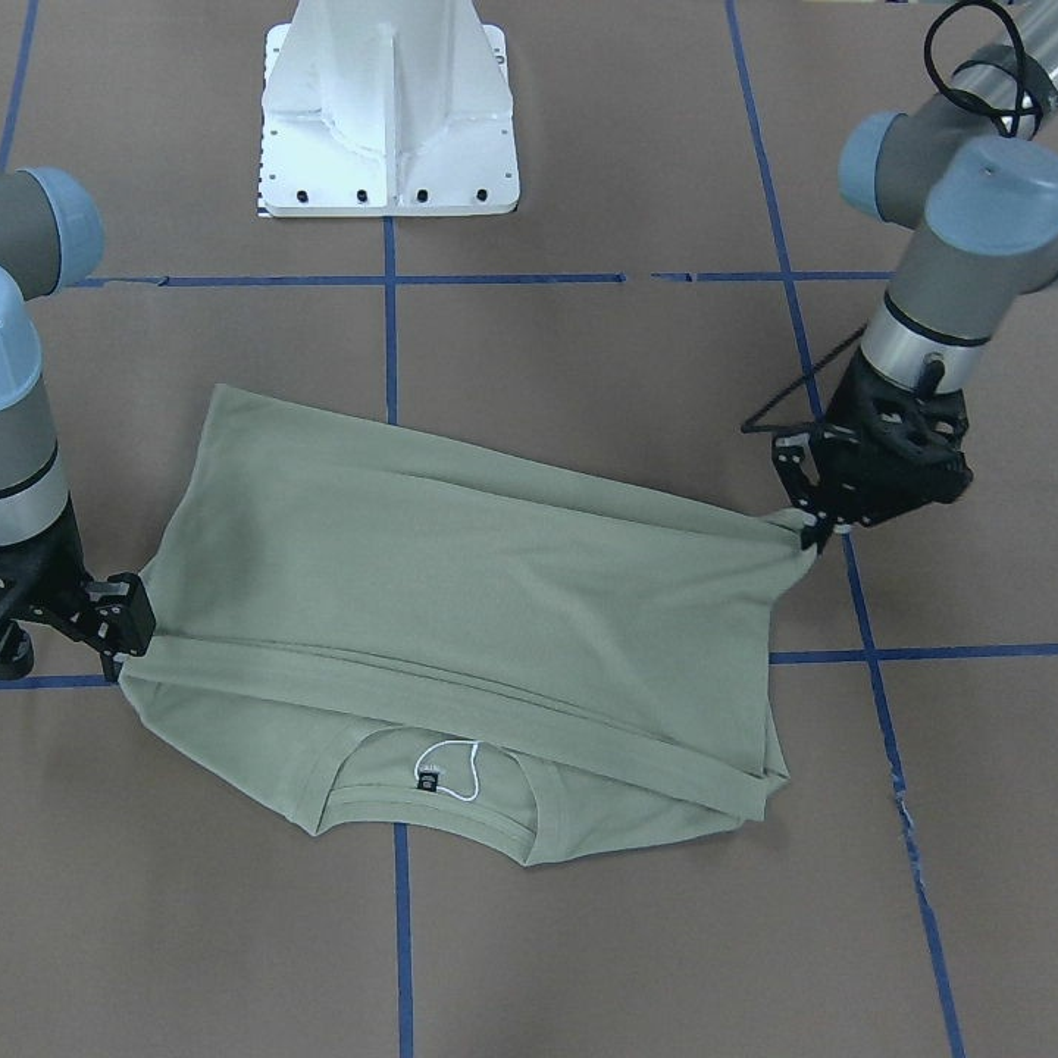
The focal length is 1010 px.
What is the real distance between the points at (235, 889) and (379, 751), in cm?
14.7
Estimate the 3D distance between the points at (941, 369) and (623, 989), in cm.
49.0
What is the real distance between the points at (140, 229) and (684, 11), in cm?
67.4
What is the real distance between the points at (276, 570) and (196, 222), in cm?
39.6
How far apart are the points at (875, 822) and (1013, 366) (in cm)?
48.4
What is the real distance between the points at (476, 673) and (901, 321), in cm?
40.6
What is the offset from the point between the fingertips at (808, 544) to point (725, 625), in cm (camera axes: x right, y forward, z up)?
-6.8, 0.5, -6.8
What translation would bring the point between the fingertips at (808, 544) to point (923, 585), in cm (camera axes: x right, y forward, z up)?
11.4, 4.2, -3.6
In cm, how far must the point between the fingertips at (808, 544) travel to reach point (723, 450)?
13.4
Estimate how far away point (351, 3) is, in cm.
89.8
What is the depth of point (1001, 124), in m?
0.746
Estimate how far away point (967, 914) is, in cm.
77.3
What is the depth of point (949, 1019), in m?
0.743
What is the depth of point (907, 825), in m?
0.800
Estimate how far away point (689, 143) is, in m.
1.093
